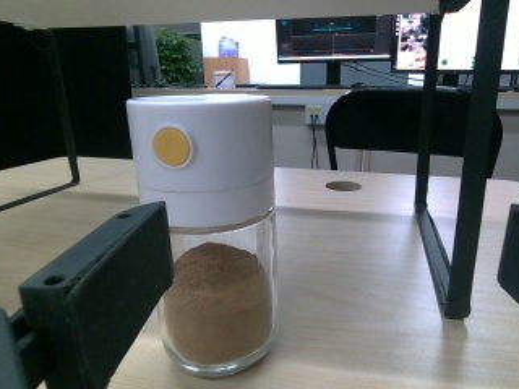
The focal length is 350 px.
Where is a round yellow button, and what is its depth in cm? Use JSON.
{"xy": [171, 141], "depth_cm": 12.7}
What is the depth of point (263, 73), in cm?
462.6
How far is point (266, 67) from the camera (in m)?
4.587
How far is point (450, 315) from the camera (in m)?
0.210
